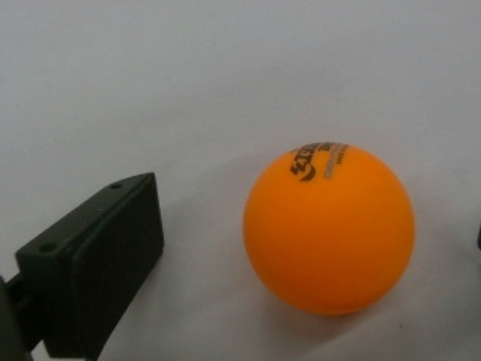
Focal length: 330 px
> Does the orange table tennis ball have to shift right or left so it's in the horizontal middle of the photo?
Left.
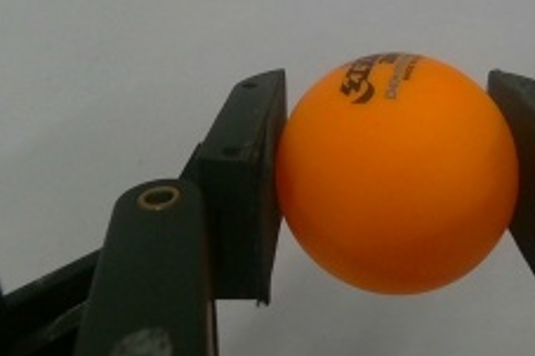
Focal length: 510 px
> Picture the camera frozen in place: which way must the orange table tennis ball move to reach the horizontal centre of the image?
Left.
